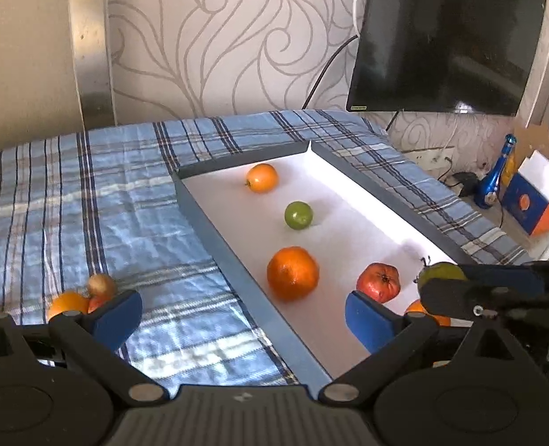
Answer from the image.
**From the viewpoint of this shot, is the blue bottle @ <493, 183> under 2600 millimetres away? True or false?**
true

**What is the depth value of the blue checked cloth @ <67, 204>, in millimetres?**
306 millimetres

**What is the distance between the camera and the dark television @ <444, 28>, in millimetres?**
607 millimetres

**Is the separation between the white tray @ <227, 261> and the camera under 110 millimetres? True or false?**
false

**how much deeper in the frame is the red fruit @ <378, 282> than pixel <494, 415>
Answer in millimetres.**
187 millimetres

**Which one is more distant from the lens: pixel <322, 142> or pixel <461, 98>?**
pixel <461, 98>

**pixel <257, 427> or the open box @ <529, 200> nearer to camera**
pixel <257, 427>

